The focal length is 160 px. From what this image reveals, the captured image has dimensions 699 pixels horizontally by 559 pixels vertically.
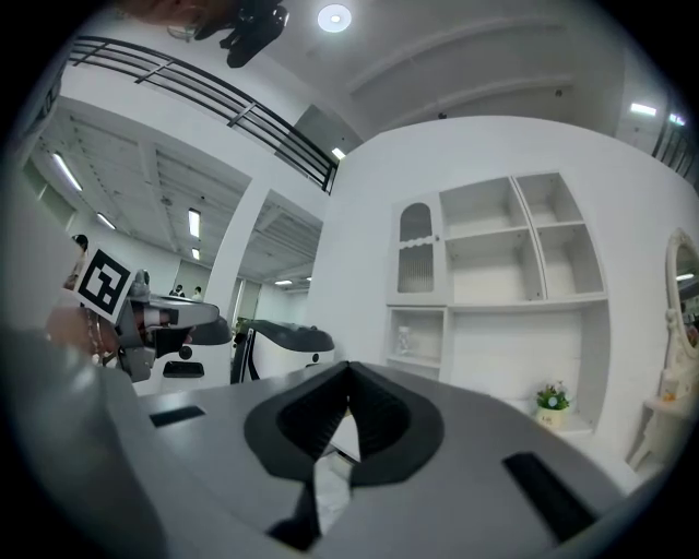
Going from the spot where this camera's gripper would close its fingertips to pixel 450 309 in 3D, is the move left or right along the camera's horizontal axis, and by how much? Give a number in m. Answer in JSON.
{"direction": "right", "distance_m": 0.440}

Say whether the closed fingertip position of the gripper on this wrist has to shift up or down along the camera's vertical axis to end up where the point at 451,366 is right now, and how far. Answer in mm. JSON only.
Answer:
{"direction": "down", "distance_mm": 384}

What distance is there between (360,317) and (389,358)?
0.499 metres

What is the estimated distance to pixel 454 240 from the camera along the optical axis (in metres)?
0.700

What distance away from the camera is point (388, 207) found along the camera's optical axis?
1.355 metres

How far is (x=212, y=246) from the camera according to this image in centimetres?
349.3

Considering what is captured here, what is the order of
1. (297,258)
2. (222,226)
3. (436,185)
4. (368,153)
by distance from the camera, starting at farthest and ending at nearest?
(297,258)
(222,226)
(368,153)
(436,185)

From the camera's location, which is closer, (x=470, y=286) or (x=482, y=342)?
(x=482, y=342)

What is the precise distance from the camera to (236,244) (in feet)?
4.083

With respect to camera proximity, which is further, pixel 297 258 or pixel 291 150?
pixel 297 258

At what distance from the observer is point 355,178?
1.868 m

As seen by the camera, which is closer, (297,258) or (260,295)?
(297,258)

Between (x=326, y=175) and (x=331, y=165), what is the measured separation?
27.5 centimetres

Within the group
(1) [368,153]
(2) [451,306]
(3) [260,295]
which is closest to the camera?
(2) [451,306]

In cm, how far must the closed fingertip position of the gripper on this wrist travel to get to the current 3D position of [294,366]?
86.0

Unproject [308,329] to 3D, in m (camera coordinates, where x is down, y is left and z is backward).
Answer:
(0.295, 0.264, -0.955)

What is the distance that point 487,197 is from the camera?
2.343 feet

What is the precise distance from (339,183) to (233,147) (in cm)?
138.3

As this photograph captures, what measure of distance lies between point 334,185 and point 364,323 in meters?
2.012

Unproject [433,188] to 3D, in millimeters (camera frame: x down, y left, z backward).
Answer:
(-714, -625, -1099)

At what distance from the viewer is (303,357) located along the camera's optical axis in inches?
33.16

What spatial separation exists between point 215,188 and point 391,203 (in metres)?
2.328

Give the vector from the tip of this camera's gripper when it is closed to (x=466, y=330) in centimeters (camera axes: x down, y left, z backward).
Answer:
(20.8, -60.9, -63.5)

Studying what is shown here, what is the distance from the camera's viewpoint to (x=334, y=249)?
1.683 m

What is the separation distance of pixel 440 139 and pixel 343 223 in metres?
1.313

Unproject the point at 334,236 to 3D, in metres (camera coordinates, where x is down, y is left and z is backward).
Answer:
(-0.484, 0.190, -1.753)

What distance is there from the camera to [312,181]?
6.931 feet
